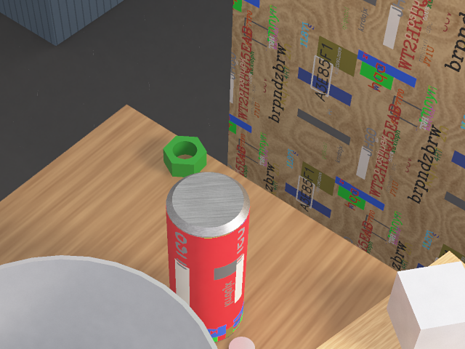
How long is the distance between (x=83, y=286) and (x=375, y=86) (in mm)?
382

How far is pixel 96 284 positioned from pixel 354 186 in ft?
1.436

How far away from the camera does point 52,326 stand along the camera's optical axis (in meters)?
0.577

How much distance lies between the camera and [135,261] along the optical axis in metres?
0.668

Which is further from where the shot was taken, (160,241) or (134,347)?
(160,241)

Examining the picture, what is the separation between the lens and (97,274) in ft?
1.751

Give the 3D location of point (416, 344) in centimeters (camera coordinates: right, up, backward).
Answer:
(12.7, -11.7, -59.2)

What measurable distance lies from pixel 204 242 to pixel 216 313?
0.082 m

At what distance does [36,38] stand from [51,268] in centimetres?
130.7

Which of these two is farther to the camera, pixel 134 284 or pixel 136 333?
pixel 136 333

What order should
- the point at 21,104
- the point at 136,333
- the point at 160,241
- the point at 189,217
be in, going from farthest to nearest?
the point at 21,104
the point at 160,241
the point at 136,333
the point at 189,217

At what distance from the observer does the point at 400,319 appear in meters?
0.615

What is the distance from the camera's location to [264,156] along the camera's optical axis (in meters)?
0.992

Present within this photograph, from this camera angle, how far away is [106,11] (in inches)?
71.57

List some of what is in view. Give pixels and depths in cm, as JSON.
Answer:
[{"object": "can", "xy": [209, 248], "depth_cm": 53.1}]

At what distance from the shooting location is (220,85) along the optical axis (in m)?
1.683

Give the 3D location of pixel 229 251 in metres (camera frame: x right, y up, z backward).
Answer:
(-0.002, -0.048, -0.540)

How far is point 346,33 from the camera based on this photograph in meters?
0.793
